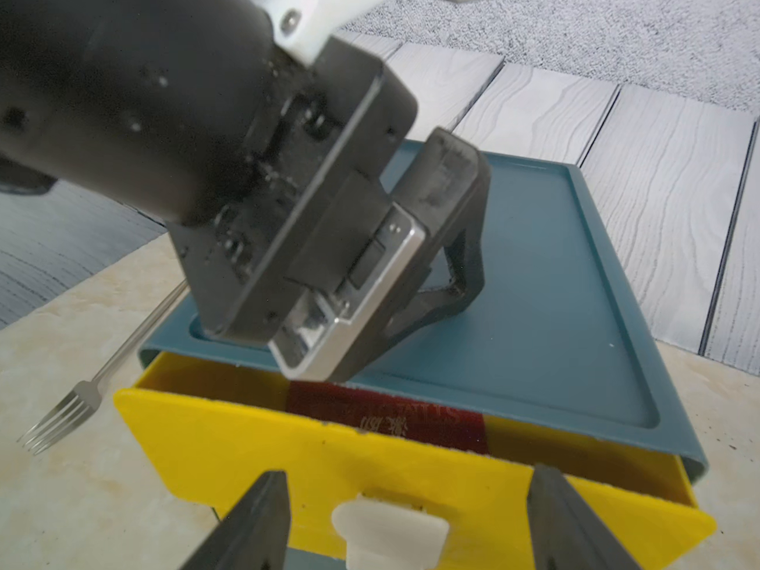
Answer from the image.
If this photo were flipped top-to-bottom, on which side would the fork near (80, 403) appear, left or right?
Left.
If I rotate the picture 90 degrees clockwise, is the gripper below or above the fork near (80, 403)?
Below.
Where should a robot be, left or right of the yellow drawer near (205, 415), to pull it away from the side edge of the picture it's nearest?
Right.
